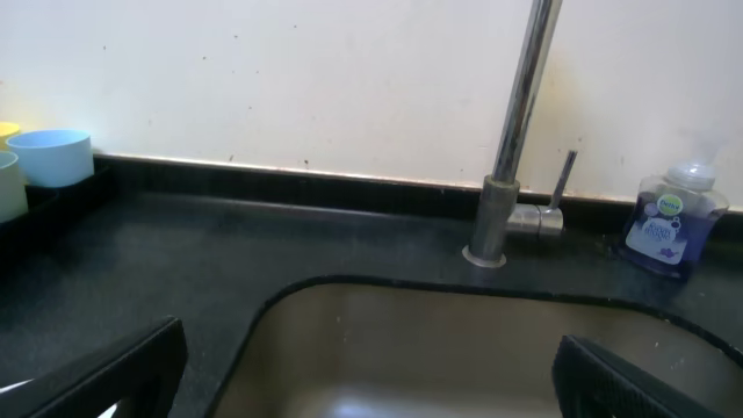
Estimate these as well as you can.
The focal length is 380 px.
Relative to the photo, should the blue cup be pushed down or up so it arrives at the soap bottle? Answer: Down.
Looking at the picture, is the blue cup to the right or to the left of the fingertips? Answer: Left.
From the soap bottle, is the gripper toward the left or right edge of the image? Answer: Left.
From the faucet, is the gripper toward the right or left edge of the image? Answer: Left.
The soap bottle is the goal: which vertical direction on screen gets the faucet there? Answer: Down.
